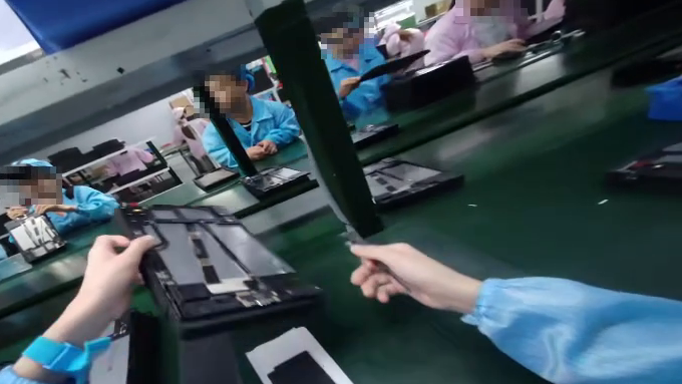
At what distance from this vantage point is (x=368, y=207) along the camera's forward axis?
0.499 meters

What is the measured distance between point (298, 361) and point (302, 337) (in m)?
0.036

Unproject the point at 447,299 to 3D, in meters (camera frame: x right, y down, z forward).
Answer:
(0.090, 0.128, 0.303)

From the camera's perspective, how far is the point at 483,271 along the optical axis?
43.3 cm

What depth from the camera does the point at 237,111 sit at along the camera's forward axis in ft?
4.424

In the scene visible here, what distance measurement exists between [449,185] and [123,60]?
0.543 metres

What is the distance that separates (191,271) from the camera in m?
0.252

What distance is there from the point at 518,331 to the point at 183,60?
956 mm

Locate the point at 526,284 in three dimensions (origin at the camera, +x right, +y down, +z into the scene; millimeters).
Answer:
(134, 96, 282)

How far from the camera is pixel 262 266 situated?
312mm

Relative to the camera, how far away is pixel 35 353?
0.146 metres

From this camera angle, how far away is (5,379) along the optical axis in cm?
12.4

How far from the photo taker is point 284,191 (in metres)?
0.852

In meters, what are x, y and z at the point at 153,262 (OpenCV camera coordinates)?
(-0.169, 0.084, 0.246)

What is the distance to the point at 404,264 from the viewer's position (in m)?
0.316

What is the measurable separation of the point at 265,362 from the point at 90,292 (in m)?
0.220
